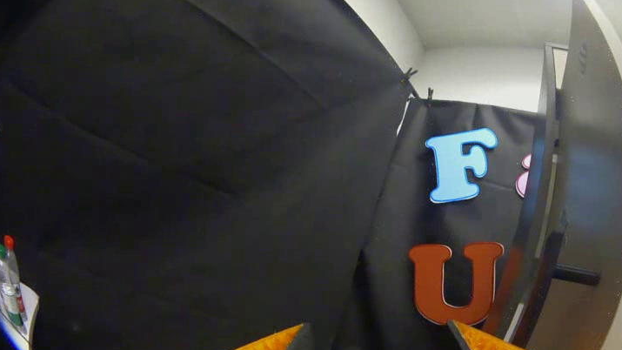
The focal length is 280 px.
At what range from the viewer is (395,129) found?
3.897 feet

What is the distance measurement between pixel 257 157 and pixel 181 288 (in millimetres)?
405

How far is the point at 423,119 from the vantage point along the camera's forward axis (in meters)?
1.17

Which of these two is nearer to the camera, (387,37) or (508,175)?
(508,175)

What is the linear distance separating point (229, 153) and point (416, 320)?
0.82 m

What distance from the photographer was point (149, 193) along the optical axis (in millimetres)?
519

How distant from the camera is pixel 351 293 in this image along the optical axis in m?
0.96

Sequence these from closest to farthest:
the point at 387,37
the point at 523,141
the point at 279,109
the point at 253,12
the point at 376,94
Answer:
the point at 253,12
the point at 279,109
the point at 523,141
the point at 376,94
the point at 387,37

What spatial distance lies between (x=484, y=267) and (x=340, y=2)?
3.499 ft

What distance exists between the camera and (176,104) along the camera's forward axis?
51.7cm

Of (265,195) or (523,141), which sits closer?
(265,195)

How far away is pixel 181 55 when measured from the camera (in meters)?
0.48

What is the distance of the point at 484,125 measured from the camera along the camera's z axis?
0.96 meters

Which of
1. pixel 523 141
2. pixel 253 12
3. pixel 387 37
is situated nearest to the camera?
pixel 253 12

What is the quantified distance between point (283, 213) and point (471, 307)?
0.67 m

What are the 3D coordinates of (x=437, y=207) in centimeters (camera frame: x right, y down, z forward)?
(44.5, 12.9, 92.5)

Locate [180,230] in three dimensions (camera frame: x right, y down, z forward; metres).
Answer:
(-0.302, 0.126, 0.575)

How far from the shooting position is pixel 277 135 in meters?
0.73

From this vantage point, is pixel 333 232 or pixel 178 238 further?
pixel 333 232

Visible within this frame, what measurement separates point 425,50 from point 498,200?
6.313ft

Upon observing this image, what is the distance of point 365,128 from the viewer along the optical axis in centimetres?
102.0

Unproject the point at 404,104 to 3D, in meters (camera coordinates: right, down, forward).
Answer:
(0.413, -0.385, 1.230)

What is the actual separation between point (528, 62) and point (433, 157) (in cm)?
148.9
